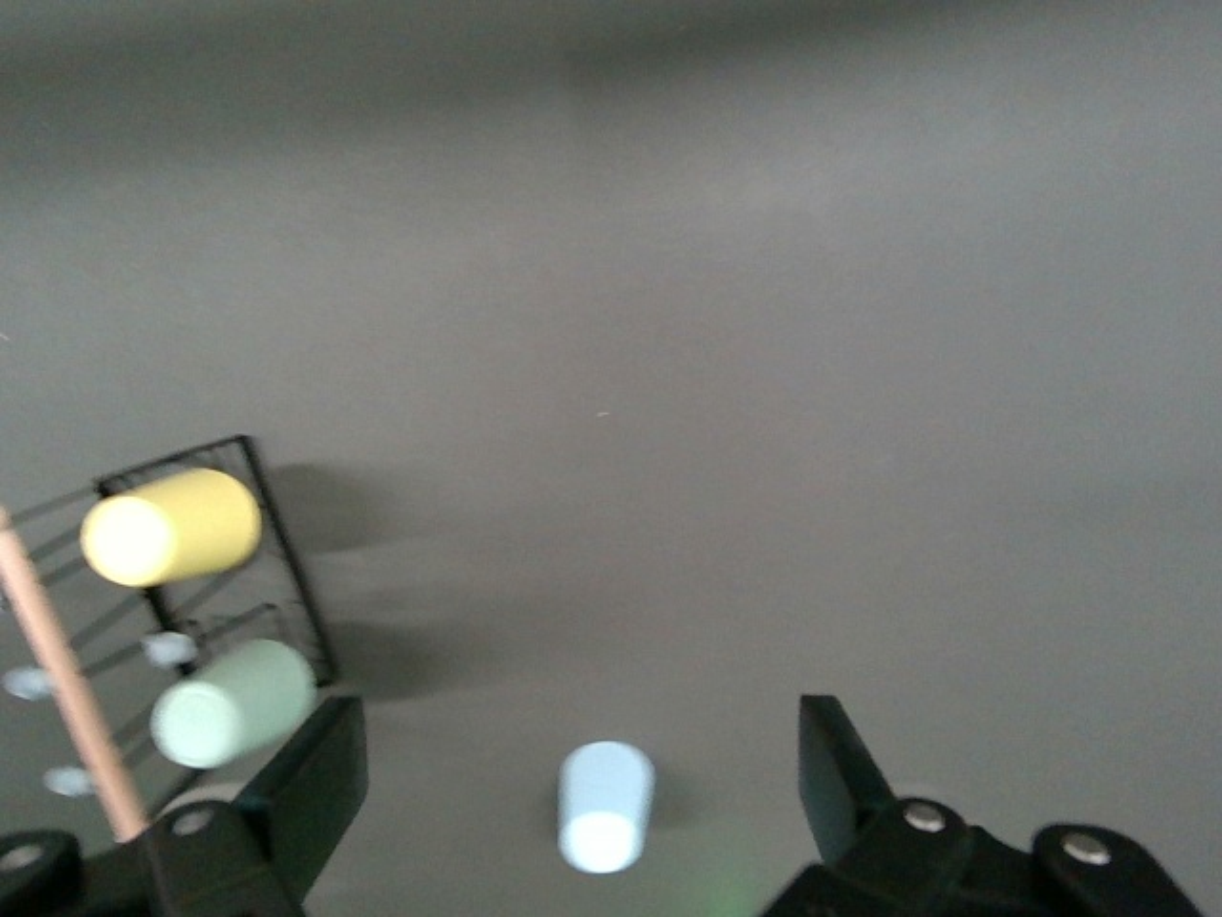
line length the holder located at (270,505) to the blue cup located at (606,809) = 14.4 inches
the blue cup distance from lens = 22.6 inches
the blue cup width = 3.1 inches
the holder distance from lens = 23.9 inches
